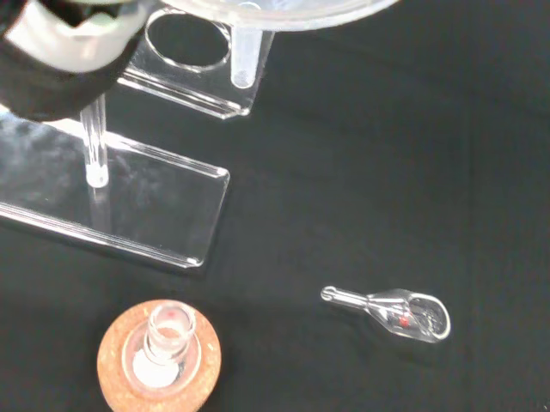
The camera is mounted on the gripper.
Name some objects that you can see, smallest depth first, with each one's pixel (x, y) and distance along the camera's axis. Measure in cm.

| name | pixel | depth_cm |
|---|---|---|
| clear glass tube | [161, 356] | 31.6 |
| round cork ring | [118, 393] | 32.7 |
| clear glass tube | [93, 118] | 35.8 |
| clear acrylic stand | [85, 181] | 42.5 |

